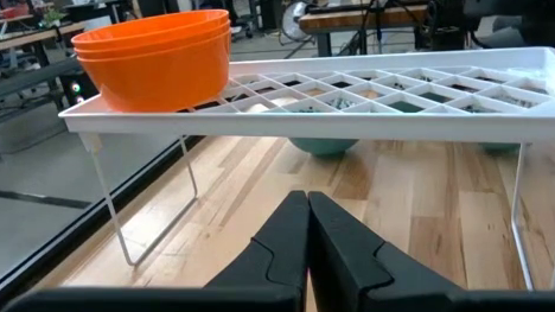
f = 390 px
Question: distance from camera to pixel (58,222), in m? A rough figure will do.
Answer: 2.11 meters

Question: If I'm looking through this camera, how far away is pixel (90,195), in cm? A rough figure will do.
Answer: 234 centimeters

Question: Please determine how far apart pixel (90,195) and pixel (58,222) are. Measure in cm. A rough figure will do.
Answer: 27 centimeters

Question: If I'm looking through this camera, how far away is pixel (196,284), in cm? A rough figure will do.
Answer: 32 centimeters

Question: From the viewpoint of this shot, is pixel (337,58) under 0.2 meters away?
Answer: no

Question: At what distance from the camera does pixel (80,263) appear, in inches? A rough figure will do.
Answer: 14 inches

